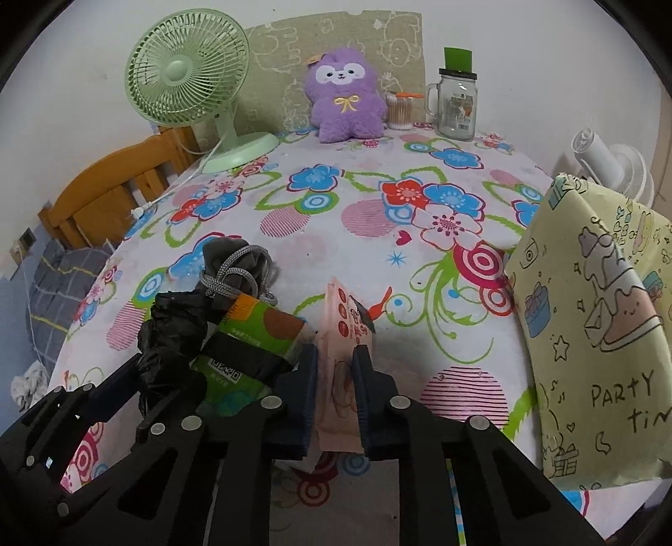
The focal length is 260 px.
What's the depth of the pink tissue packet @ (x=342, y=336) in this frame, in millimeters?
Approx. 131 mm

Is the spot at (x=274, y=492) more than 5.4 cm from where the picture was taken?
Yes

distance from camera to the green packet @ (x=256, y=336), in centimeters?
Approx. 14.2 cm

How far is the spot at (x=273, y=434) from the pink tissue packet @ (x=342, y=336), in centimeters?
Approx. 7.1 cm

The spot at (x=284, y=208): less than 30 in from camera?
Yes

